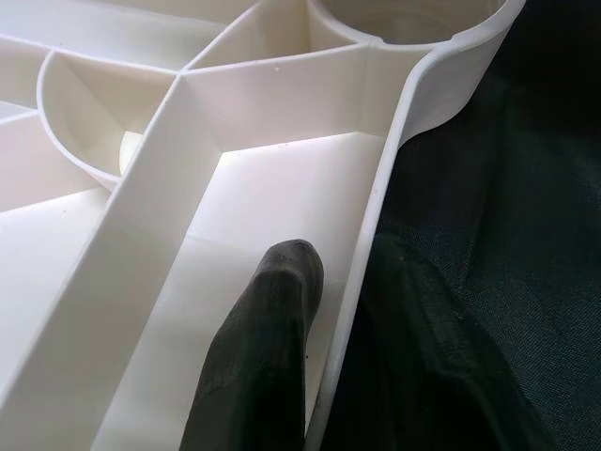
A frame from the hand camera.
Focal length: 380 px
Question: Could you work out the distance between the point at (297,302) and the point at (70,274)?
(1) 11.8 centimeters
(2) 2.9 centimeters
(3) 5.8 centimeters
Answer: 3

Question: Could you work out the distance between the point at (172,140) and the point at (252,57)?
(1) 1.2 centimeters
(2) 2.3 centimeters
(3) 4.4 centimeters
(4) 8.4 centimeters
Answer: 3

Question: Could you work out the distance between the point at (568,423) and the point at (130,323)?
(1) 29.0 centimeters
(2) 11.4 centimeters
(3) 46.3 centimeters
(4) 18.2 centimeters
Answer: 2

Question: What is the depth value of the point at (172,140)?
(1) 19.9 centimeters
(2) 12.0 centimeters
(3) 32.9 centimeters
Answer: 2

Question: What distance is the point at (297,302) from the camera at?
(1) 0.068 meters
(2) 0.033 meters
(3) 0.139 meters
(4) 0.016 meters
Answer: 1

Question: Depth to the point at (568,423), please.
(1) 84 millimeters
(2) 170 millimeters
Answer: 1

